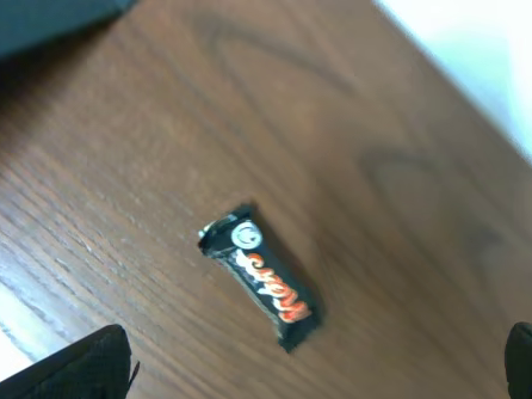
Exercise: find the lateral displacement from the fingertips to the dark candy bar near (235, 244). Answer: 43 millimeters to the left
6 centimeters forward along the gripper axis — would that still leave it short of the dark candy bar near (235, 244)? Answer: yes
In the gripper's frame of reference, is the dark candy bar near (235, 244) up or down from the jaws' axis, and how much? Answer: 33 millimeters down
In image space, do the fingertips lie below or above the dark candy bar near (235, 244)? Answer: below
